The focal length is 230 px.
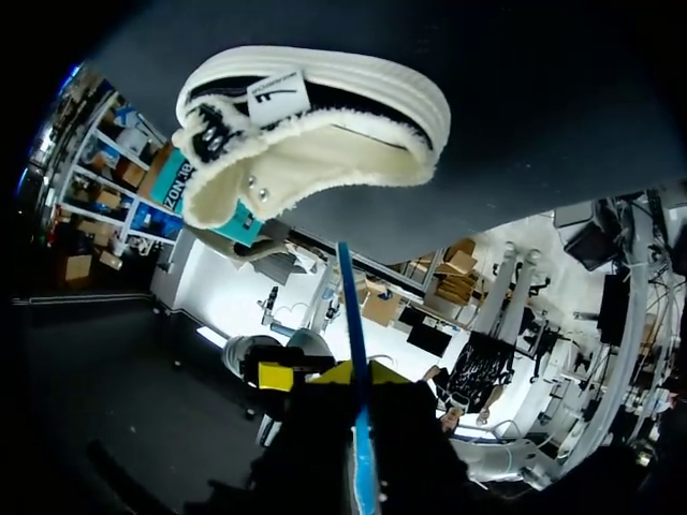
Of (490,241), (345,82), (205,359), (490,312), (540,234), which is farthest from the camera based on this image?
(205,359)

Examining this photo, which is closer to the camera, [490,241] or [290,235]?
[290,235]

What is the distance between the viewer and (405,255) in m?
0.53

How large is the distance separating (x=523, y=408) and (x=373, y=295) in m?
3.70

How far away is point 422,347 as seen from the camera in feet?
10.00

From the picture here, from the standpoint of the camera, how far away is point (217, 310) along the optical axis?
3.23 metres

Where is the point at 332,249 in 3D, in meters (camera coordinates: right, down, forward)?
(-0.167, -0.163, 1.455)

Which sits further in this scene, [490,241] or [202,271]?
[202,271]

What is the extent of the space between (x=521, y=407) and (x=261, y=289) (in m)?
4.96

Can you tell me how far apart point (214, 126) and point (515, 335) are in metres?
1.92

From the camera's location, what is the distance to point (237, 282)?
3228mm

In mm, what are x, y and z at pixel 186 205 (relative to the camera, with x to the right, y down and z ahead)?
(-110, -44, 109)

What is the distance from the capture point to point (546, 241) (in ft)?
4.06

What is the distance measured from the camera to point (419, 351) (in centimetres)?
319.1

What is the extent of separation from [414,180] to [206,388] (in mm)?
4250

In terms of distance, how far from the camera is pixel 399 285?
1.44 metres

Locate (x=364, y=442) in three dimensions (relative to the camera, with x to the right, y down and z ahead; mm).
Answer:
(3, 77, 82)

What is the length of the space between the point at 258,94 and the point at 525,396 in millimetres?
4626

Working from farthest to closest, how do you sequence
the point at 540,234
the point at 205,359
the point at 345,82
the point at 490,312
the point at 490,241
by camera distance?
1. the point at 205,359
2. the point at 490,241
3. the point at 490,312
4. the point at 540,234
5. the point at 345,82

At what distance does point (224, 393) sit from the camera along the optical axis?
2914 millimetres

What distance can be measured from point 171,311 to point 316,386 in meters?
4.75

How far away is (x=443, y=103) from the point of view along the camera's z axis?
98 millimetres

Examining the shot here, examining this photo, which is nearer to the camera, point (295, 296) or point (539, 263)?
point (539, 263)
